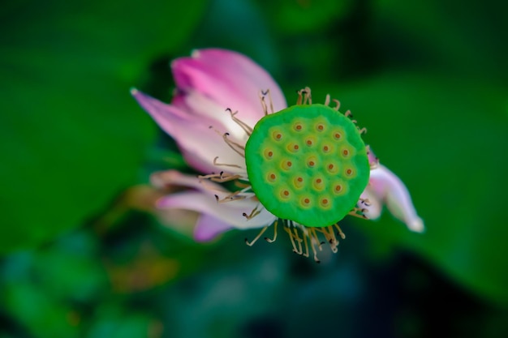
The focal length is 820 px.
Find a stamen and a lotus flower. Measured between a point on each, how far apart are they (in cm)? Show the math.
Stamen: pixel (220, 177), depth ≈ 33.3 cm
Lotus flower: pixel (251, 153), depth ≈ 30.8 cm
Difference across the image ≈ 1.6 cm
Depth difference = 33.3 − 30.8 = 2.5 cm
Straight-line distance = √(difference across the image² + depth difference²) = √(1.6² + 2.5²) = 3.0 cm
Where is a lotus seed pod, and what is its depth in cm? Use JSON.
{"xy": [307, 164], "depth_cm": 31.1}
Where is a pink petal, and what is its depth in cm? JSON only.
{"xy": [208, 204], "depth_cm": 33.4}
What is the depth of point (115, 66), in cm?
42.7
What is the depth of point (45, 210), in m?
0.413
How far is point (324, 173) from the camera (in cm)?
31.1
